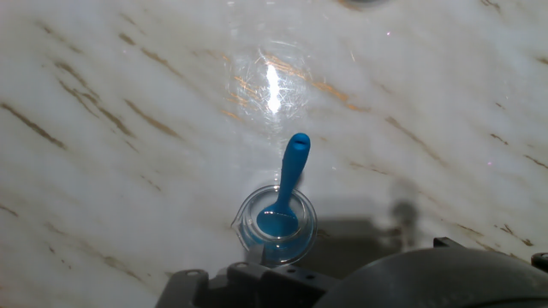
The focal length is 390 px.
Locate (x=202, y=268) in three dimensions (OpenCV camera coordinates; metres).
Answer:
(-0.084, 0.123, 0.425)

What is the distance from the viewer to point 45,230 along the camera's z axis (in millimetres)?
425

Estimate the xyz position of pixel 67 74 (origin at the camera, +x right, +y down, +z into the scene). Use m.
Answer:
(-0.230, -0.089, 0.422)

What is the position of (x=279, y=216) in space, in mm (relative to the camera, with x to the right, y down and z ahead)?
(0, 62, 398)

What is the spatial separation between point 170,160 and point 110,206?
83mm

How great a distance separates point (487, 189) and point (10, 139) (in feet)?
1.715

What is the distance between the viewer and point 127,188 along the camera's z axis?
424 millimetres

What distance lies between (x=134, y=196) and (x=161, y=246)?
62 millimetres

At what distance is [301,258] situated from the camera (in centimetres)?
42.1

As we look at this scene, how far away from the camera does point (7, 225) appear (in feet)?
1.396

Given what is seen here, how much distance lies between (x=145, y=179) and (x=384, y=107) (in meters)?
0.272

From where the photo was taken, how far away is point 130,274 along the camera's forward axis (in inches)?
16.76

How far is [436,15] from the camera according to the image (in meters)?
0.420

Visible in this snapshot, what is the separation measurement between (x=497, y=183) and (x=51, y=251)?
49.3 cm

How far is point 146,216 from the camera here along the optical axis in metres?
0.425

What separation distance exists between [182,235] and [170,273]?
43mm

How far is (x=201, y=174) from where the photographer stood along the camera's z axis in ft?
1.390

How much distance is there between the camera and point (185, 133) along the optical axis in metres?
0.423
